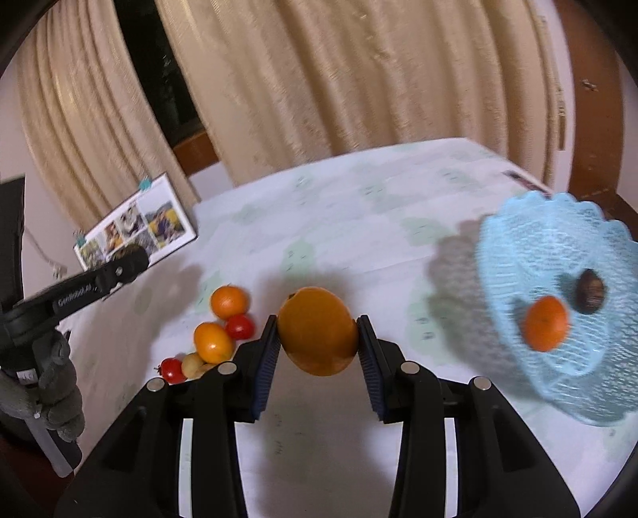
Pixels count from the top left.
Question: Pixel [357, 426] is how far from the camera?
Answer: 0.134 meters

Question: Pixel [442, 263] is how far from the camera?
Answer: 0.213 meters

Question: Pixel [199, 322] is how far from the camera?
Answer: 0.256 meters

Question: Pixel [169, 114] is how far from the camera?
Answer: 1.265 meters

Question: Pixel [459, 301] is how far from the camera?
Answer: 0.177 meters

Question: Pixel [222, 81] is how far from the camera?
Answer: 0.507 meters

